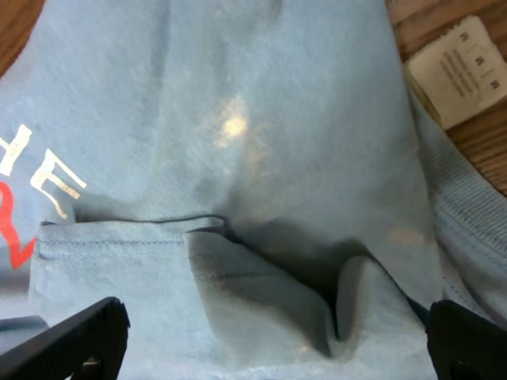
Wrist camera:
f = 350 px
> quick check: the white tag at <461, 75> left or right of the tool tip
Right.
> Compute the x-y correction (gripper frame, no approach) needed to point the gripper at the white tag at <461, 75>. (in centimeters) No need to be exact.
6 cm to the right; 6 cm up.
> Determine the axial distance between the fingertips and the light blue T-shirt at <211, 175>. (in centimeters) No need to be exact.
6 cm.
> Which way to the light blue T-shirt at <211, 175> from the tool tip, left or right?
Left.
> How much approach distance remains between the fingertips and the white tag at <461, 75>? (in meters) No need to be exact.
0.04 m.
